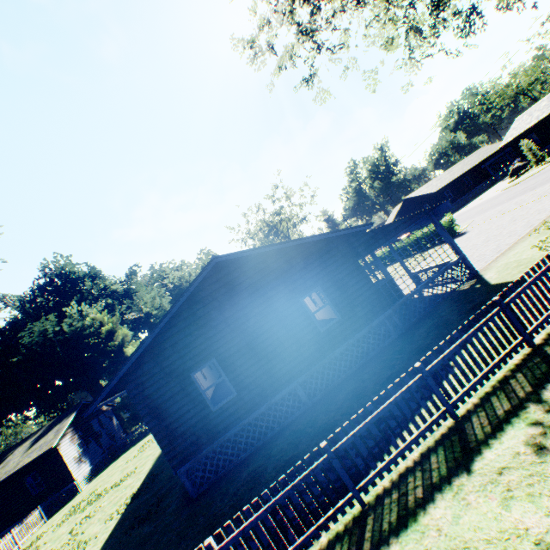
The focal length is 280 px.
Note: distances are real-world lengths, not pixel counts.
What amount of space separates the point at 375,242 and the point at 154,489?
14943 millimetres

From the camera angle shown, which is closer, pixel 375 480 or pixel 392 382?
pixel 375 480

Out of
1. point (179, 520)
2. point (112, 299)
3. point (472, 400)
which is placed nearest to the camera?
point (472, 400)

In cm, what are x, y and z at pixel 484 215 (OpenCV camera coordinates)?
(1873, -534, 2461)

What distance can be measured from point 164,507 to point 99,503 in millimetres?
9969

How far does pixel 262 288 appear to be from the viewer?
11078 mm

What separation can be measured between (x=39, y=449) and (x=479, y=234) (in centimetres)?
3815

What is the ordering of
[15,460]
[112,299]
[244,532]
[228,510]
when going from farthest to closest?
[112,299] > [15,460] > [228,510] > [244,532]

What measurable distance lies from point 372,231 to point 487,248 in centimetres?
812

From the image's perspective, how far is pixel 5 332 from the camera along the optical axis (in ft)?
134

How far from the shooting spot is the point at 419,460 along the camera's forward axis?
523 centimetres

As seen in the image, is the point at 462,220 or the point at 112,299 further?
the point at 112,299

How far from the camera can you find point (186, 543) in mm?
7379

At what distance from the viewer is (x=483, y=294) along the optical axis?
1010 cm

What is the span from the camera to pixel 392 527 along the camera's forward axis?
4.39 m

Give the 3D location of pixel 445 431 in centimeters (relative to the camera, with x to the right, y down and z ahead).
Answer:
(339, 312, 546)

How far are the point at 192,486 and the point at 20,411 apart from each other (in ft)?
117

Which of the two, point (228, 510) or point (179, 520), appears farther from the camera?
point (179, 520)

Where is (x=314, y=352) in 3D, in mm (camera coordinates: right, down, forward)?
(1579, 3073, 10867)

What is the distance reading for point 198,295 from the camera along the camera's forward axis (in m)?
10.7

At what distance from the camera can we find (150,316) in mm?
46812

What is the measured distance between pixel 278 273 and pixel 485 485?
27.6ft

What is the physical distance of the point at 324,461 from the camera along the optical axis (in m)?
5.14
